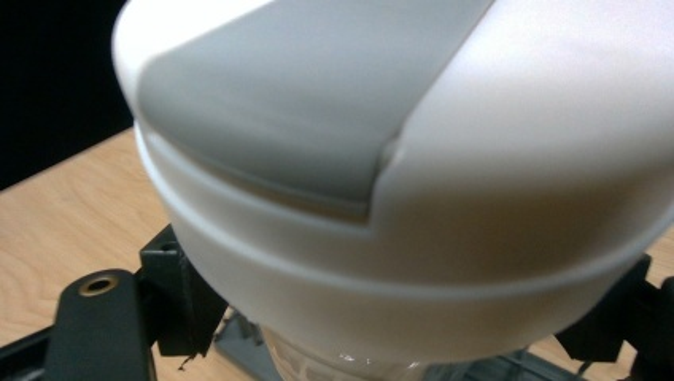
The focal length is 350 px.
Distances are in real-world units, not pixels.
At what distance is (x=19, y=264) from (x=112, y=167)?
156mm

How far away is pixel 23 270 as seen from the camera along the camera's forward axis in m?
0.316

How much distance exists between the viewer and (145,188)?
0.405 metres

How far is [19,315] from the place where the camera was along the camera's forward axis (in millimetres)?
280

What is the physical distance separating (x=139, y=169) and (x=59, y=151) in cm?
20.8

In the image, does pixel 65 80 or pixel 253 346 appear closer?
pixel 253 346

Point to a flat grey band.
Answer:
[302,96]

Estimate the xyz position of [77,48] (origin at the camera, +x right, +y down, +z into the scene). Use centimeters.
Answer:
(-45.7, -25.3, 60.4)

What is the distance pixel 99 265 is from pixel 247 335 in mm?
173

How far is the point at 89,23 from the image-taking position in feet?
2.001

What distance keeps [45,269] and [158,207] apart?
0.361 ft

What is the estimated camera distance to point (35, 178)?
428 mm

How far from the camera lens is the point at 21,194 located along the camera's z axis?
404 mm

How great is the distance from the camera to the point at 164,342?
0.243 ft

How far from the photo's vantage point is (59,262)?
1.052 feet

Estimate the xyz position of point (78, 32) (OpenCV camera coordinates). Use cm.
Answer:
(-45.2, -28.0, 60.2)

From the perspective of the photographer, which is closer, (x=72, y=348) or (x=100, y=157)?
(x=72, y=348)
